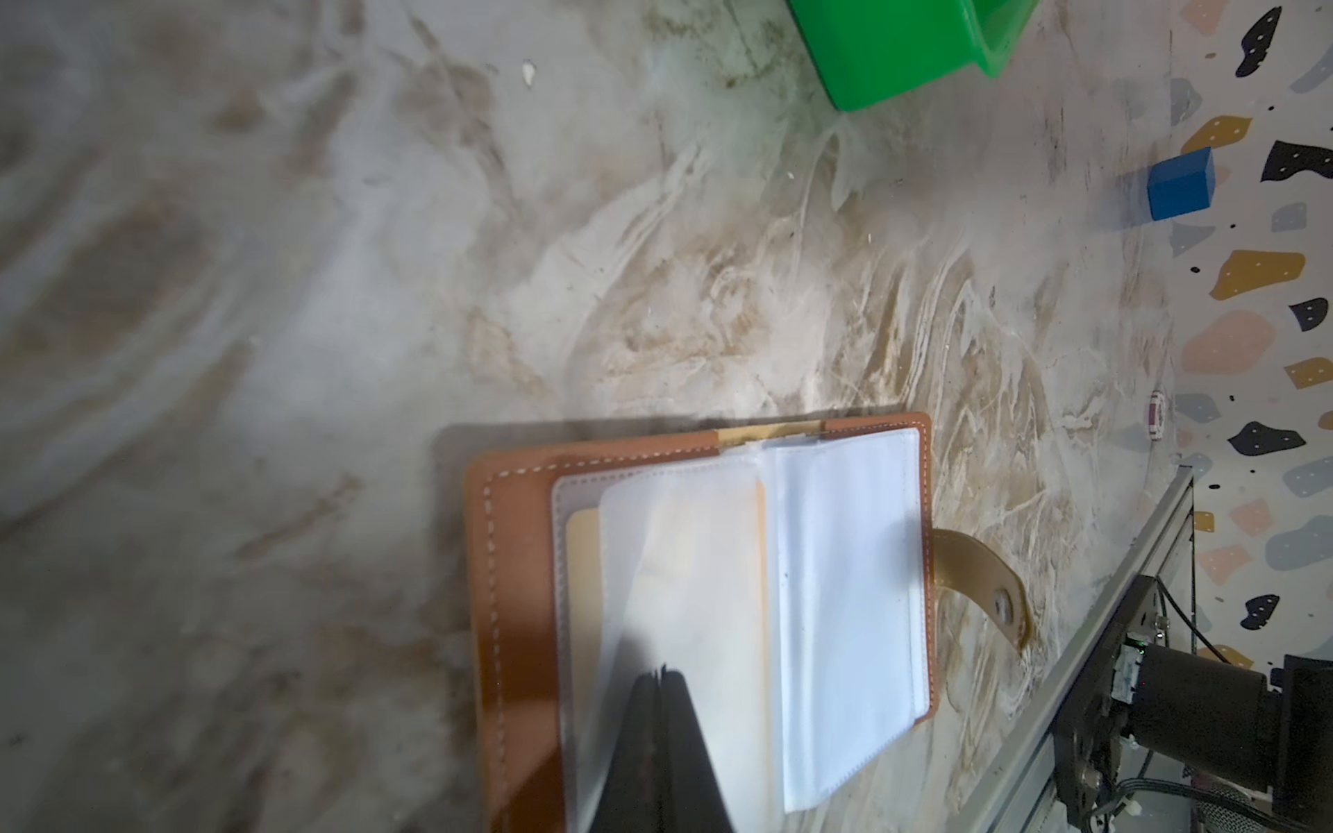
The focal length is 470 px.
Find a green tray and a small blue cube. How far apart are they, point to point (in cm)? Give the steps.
Green tray: at (882, 47), depth ~ 12.2 cm
Small blue cube: at (1182, 180), depth ~ 34.5 cm
Difference in the image plane ~ 33.7 cm
Depth difference = 34.5 - 12.2 = 22.3 cm
Distance = sqrt(difference in the image plane**2 + depth difference**2) = sqrt(33.7**2 + 22.3**2) = 40.4 cm
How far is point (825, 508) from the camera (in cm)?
13.4
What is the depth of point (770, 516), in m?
0.12
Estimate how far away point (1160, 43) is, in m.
0.36
